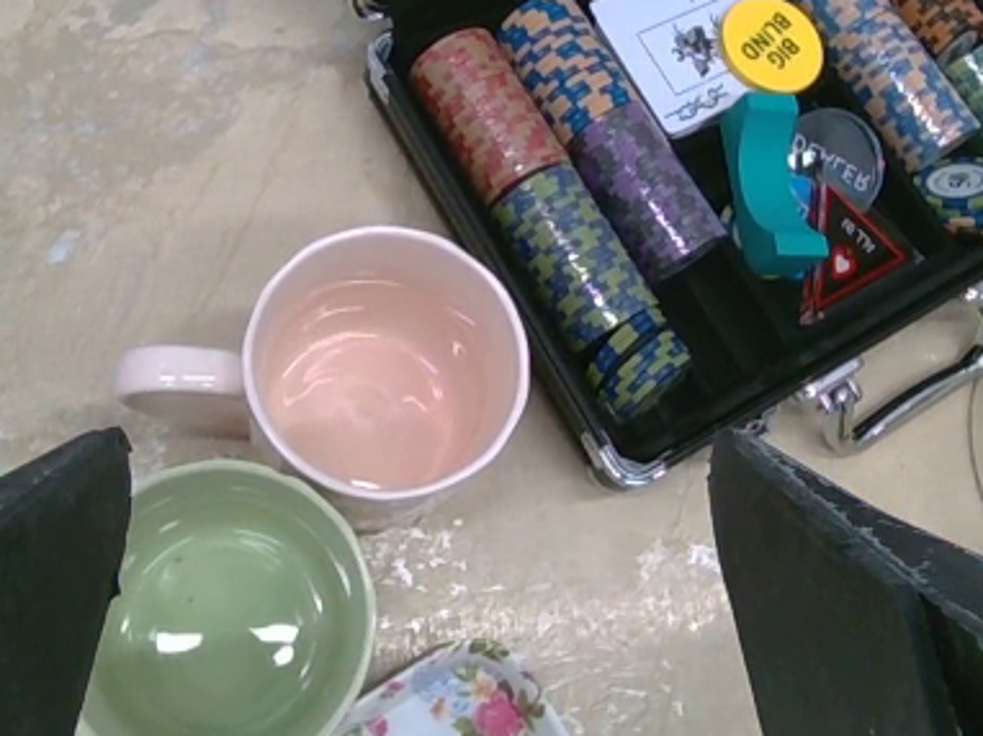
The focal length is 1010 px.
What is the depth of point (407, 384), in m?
0.389
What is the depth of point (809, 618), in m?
0.106
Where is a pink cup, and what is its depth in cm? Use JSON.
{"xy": [379, 377], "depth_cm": 38.7}
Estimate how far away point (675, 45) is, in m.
0.446
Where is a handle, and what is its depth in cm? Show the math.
Location: (165, 382)
Edge pixels: (116, 377), (246, 394)
Size in pixels = sqrt((246 - 116)^2 + (394 - 377)^2) = 131 px
Real size: about 3.9 cm
Distance = focal length * real size / size in pixels = 1010 * 3.9 / 131 = 30.1 cm
